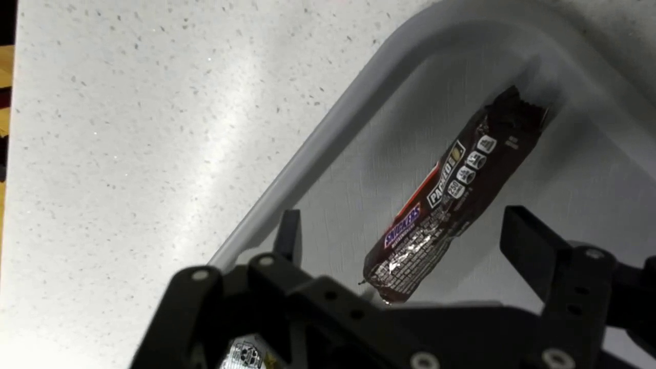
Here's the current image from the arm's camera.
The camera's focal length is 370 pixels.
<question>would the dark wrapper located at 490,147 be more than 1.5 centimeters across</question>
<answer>Yes</answer>
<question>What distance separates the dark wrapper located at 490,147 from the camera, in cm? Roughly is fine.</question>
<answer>17 centimeters</answer>
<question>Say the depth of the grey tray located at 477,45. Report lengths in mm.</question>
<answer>181 millimeters</answer>
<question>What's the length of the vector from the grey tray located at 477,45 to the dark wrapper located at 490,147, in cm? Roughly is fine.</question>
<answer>5 centimeters</answer>
